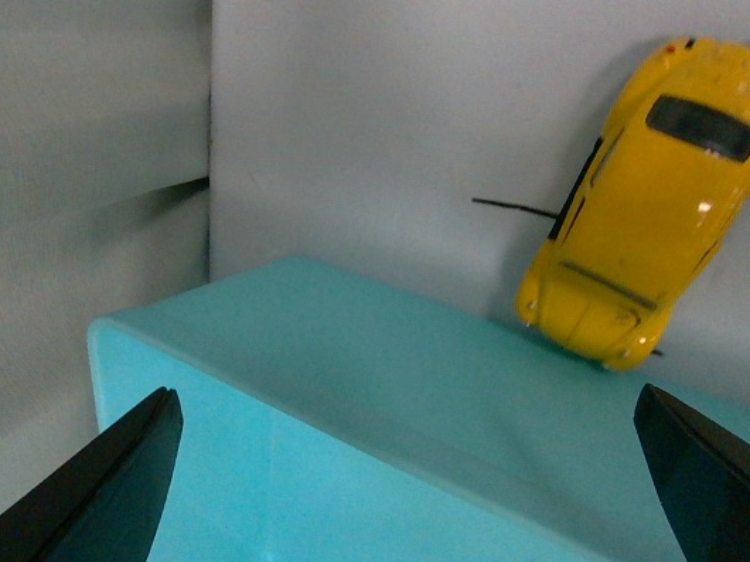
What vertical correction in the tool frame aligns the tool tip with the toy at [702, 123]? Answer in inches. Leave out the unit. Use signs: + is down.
-1.2

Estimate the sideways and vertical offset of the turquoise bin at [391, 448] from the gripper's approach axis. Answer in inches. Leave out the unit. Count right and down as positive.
(0.1, 1.3)

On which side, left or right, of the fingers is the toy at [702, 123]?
right

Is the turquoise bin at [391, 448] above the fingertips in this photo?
no

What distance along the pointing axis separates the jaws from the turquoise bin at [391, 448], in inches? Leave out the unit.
0.7

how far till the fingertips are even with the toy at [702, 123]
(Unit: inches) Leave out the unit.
2.6

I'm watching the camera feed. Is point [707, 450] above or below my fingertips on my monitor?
below

